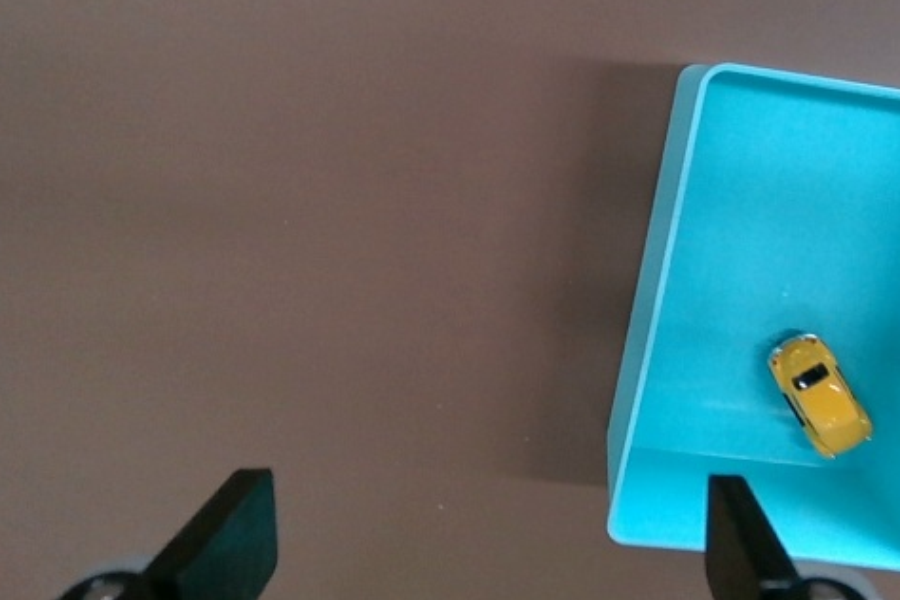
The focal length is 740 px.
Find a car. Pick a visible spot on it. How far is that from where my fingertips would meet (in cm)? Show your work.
Where the fingertips would meet: at (497, 490), depth ~ 16.4 cm
Car: at (804, 367), depth ~ 53.1 cm
Forward = object depth - fingertip depth = 53.1 - 16.4 = 36.7 cm
Right of the fingertips ~ 19.8 cm
Down from the fingertips ~ 4.5 cm
Distance = sqrt(forward**2 + right**2 + down**2) = sqrt(36.7**2 + 19.8**2 + 4.5**2) = 41.9 cm
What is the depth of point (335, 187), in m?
0.509
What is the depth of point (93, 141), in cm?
49.6
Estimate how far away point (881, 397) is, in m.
0.570
